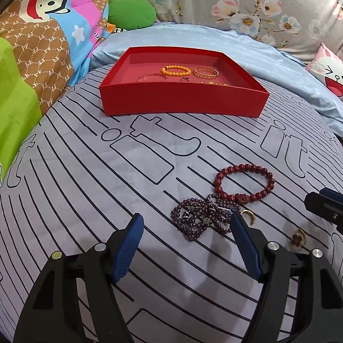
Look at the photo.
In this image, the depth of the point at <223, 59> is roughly 32.0 cm.
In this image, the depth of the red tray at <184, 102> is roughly 20.3 cm.
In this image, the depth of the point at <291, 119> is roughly 24.7 cm.
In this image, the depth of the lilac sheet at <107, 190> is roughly 14.7 cm.
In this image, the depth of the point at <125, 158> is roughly 16.8 cm.
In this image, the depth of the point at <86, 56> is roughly 32.0 cm.
